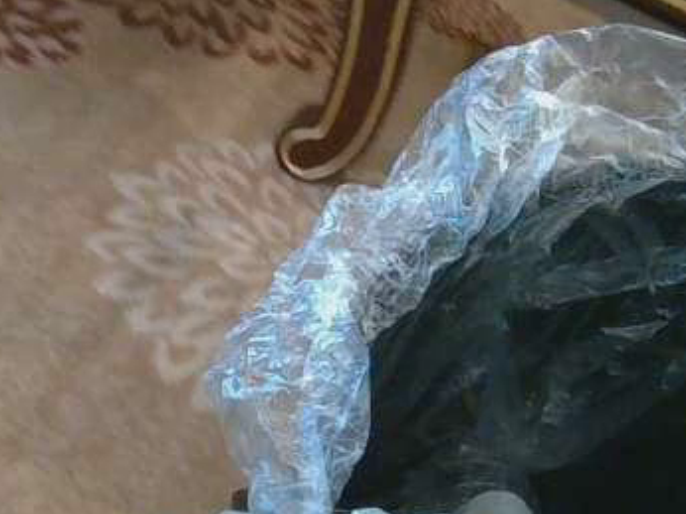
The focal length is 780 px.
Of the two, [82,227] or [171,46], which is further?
[171,46]

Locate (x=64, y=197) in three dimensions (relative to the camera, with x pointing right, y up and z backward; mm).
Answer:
(-260, 56, -715)

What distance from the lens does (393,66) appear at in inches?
31.66

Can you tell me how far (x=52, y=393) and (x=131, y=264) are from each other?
163 mm

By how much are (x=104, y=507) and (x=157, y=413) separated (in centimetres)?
9.2

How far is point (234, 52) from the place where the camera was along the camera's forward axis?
1046 mm

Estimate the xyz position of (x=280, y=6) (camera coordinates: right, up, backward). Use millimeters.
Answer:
(-96, 372, -1202)

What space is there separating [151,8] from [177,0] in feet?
0.183

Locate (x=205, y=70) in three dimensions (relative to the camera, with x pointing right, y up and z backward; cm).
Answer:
(-17.2, 23.1, -98.3)

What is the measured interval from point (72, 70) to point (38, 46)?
52mm

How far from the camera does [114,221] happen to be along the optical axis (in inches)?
28.19

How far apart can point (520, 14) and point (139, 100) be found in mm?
952

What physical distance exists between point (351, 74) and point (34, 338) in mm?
415

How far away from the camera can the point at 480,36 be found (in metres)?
1.426

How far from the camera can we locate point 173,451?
0.561 meters

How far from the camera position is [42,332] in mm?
591

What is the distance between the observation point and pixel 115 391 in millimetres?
578

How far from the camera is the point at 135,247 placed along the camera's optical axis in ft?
2.307

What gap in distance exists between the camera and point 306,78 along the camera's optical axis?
106.6cm
